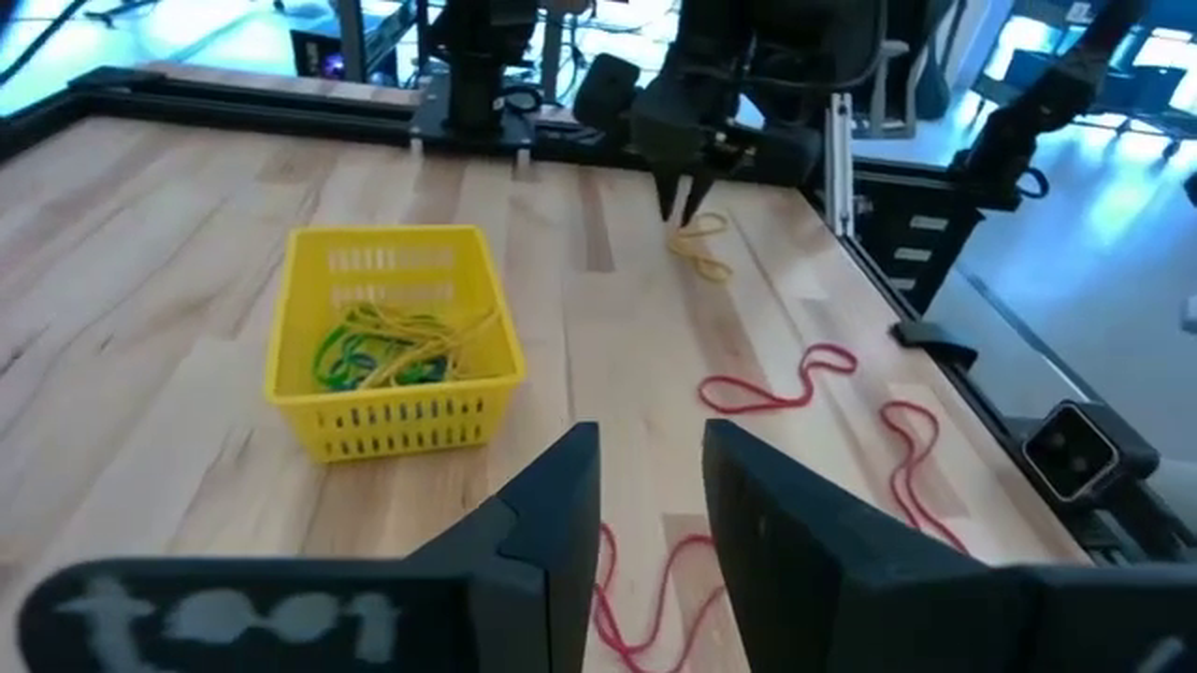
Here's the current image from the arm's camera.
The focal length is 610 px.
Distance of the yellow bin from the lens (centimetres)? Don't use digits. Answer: thirty-nine centimetres
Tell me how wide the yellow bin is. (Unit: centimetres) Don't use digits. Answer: eleven centimetres
